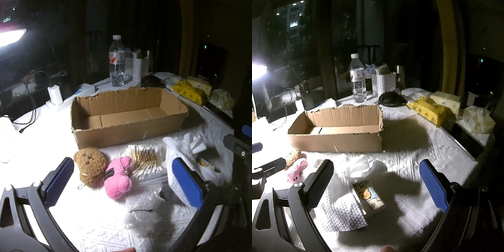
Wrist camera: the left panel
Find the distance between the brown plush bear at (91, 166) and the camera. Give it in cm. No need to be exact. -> 18cm or so.
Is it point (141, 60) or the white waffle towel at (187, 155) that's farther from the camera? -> Point (141, 60), by depth.
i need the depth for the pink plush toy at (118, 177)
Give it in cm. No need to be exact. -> It's roughly 16cm from the lens.
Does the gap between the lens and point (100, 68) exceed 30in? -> no
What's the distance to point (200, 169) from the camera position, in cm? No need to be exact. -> Estimated at 16cm.
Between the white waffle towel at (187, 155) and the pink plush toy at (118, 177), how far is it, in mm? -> Approximately 119mm.
